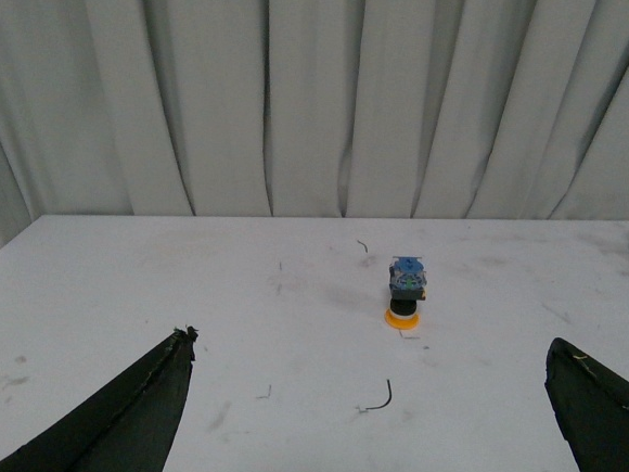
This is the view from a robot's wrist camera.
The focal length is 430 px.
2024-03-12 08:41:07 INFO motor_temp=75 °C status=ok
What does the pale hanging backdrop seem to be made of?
It seems to be made of fabric.
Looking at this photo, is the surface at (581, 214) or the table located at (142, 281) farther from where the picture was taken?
The surface at (581, 214).
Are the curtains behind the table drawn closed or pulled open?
drawn closed
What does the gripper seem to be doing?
approaching a small object on the table
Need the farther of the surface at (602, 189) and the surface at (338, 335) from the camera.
The surface at (602, 189).
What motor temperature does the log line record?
The log line records a motor temperature of 75 °C.
